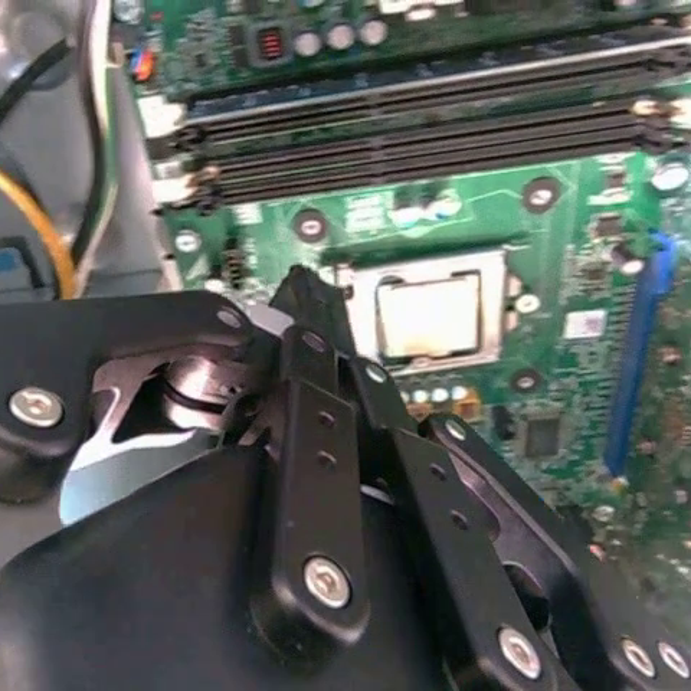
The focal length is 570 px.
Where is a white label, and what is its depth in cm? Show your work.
Position in the image: (582, 324)
Edge pixels: (565, 324), (605, 324)
Apparent size = 605 − 565 = 40 px
Physical size ≈ 1.5 cm
Distance = focal length × physical size ÷ apparent size = 570 × 1.5 ÷ 40 = 21.4 cm
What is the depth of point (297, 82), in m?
0.17
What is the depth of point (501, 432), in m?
0.23
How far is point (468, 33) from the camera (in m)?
0.16
